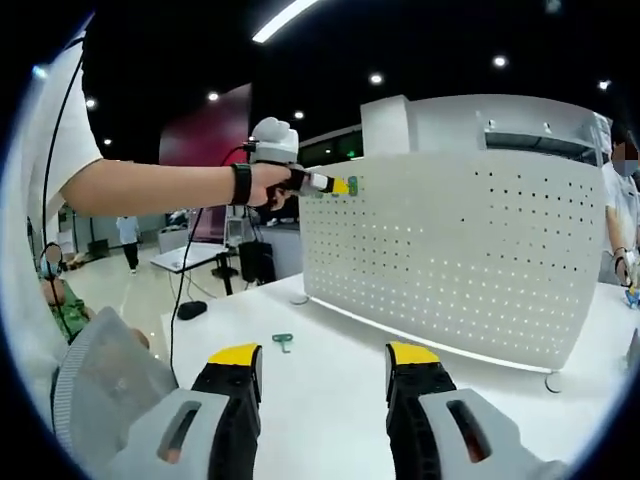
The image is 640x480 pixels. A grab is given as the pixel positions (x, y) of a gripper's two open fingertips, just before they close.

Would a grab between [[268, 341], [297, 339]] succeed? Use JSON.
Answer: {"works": true}

